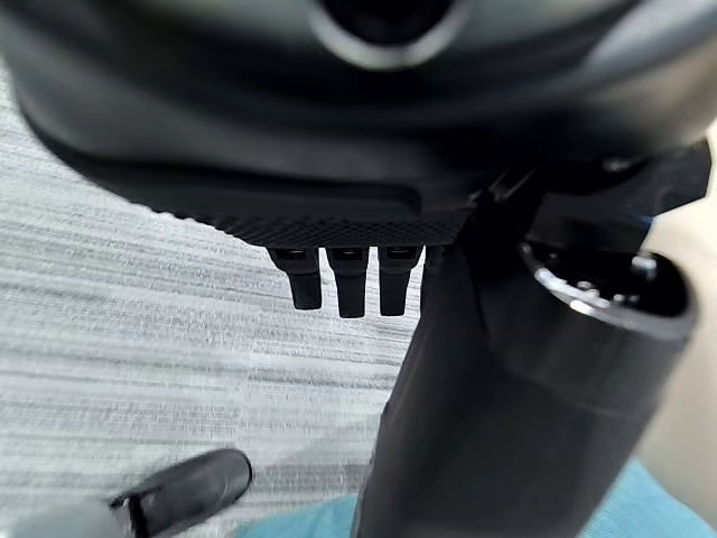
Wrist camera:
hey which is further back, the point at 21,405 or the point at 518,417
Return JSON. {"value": "point at 21,405"}
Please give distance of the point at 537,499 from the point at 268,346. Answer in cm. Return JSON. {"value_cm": 54.1}
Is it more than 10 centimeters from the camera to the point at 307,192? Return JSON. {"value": false}
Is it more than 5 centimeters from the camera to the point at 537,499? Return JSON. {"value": true}
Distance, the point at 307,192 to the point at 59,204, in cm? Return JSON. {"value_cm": 68.0}
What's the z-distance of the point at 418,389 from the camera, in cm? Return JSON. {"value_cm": 7.7}
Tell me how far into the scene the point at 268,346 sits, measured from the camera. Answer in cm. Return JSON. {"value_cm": 56.2}
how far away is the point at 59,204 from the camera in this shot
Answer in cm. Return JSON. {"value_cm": 53.1}
